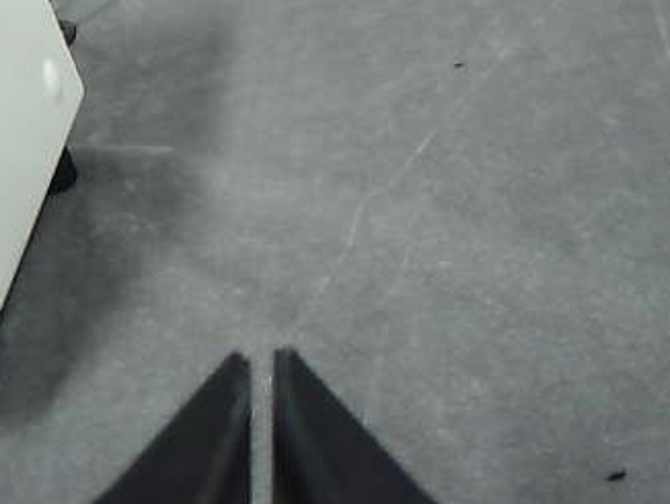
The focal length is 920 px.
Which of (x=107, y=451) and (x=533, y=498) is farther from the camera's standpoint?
(x=107, y=451)

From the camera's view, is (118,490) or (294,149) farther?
(294,149)

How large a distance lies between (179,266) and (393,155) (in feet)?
0.341

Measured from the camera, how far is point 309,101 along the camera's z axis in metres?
0.454

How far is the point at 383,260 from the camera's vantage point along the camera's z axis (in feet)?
1.131

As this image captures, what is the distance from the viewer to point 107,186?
1.402ft

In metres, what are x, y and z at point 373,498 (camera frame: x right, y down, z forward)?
(0.003, 0.022, 0.086)

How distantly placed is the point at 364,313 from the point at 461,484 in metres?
0.077

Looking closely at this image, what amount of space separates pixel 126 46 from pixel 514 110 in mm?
265

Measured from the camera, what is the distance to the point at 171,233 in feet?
1.270

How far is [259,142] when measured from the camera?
0.430 meters

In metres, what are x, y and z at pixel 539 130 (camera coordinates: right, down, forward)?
(0.085, -0.051, 0.392)

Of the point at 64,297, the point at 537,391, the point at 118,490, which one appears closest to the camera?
the point at 118,490

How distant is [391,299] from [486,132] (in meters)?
0.108

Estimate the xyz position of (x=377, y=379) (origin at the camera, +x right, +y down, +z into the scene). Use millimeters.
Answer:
(13, 40, 300)

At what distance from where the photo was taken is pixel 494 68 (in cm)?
44.0

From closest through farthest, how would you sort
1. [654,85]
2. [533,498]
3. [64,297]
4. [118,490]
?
[118,490], [533,498], [64,297], [654,85]

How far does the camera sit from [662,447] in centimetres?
26.1

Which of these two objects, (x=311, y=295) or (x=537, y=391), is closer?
(x=537, y=391)

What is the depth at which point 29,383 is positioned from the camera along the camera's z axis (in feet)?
1.081

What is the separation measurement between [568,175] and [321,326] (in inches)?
4.55

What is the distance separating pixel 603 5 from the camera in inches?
18.47

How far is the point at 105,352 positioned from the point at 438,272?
12.3 cm
